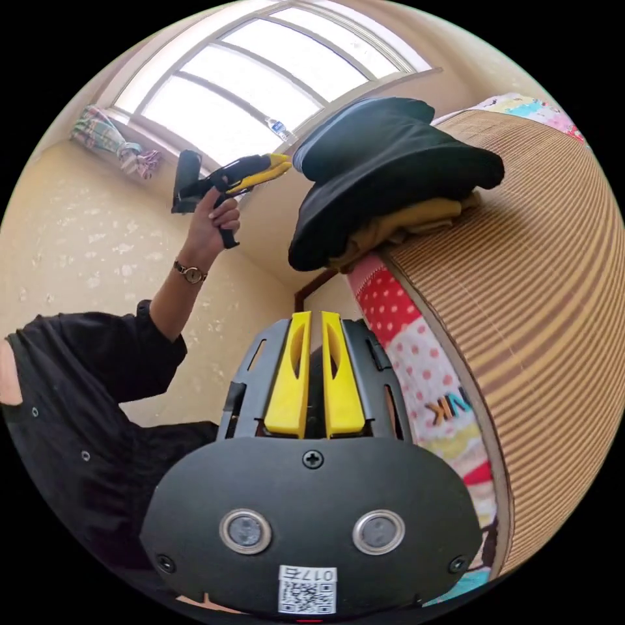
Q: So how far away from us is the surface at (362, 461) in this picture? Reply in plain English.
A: It's roughly 0.043 metres from the lens.
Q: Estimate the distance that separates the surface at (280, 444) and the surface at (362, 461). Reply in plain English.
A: 0.025 metres
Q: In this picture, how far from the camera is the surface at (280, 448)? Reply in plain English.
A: About 0.047 metres.
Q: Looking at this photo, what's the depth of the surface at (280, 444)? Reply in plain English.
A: 0.048 metres.
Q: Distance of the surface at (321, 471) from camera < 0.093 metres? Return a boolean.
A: true
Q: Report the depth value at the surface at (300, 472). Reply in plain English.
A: About 0.041 metres from the camera.
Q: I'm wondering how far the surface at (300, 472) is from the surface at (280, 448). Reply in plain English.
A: About 0.010 metres, straight-line.
